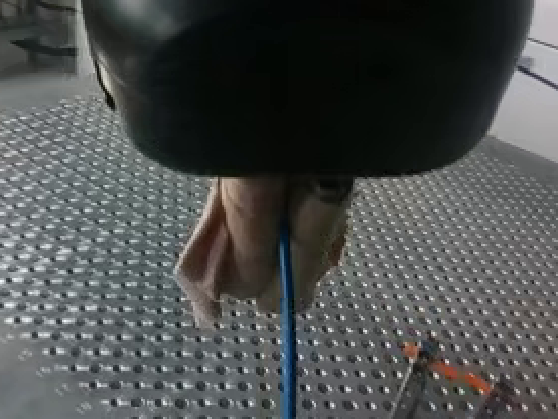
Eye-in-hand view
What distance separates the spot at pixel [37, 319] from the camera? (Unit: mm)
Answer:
423mm
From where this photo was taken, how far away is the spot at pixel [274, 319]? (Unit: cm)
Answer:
46.9cm
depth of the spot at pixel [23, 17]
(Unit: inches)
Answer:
91.8in
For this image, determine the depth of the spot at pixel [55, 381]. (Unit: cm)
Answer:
38.1cm
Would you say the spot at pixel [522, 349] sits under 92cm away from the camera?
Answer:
Yes
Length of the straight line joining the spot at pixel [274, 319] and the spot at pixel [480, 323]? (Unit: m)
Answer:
0.173m
